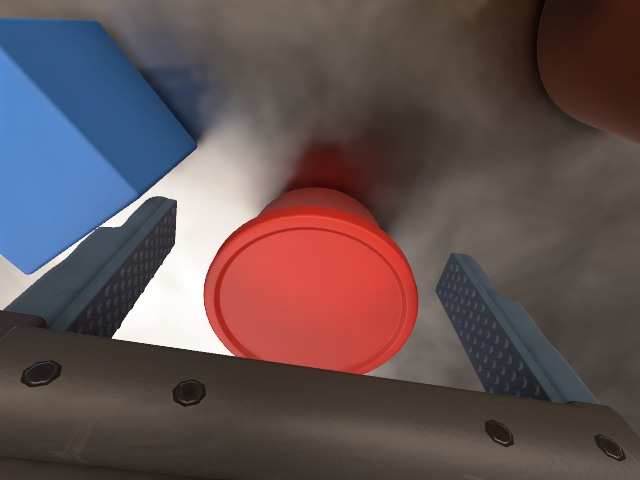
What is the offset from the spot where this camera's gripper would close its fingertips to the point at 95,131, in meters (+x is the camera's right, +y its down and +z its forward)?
(-0.073, -0.040, -0.028)

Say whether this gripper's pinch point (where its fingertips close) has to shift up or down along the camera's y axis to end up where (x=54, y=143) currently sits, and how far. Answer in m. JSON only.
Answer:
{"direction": "up", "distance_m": 0.034}

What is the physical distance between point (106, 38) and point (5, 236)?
0.295ft

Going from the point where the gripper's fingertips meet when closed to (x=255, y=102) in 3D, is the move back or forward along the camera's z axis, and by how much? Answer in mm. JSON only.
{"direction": "forward", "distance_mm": 21}

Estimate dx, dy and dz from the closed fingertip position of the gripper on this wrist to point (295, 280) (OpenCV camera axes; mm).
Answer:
(-8, 14, 5)

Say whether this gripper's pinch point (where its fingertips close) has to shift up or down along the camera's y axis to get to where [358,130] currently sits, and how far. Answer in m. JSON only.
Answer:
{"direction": "up", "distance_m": 0.056}

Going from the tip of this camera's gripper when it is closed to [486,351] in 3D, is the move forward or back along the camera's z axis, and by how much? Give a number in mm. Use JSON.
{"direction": "back", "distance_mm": 34}

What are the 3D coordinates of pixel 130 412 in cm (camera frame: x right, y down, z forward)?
(-2.6, 2.4, 5.1)

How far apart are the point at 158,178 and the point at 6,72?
0.052 meters

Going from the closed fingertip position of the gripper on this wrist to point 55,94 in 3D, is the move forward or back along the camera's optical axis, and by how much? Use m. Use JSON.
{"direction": "back", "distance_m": 0.036}

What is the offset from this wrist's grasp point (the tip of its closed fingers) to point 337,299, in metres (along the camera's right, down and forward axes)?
(0.009, 0.023, 0.009)

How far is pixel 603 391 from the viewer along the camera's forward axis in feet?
0.851

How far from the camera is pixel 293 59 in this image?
0.164 m

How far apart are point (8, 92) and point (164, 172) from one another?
0.168 ft

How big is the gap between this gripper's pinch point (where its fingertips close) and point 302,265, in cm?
0.9

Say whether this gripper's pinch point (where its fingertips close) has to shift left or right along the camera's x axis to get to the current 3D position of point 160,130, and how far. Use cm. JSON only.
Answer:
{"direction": "left", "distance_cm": 6.7}

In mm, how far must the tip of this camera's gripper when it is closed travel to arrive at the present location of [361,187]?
55

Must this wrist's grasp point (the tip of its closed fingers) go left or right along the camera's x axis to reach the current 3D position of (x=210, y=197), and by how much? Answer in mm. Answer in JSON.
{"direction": "left", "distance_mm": 56}

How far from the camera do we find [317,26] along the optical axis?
0.515 ft

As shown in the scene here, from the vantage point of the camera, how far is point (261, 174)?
0.191 metres
